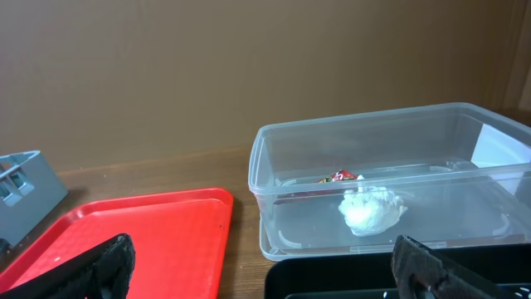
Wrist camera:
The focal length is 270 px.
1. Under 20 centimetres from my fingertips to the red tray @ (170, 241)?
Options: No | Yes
No
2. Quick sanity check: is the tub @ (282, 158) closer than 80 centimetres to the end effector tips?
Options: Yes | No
Yes
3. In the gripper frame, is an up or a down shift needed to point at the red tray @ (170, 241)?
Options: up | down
down
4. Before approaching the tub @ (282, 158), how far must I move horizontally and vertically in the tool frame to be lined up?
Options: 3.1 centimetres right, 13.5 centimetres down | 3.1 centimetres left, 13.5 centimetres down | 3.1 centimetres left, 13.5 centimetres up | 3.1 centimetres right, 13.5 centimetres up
3.1 centimetres right, 13.5 centimetres down
